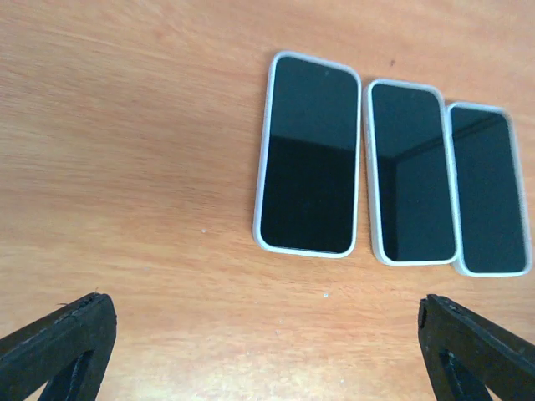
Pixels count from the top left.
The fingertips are 5.0 inches off the work surface.
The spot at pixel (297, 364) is 0.0 inches above the work surface.
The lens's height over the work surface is 8.8 inches.
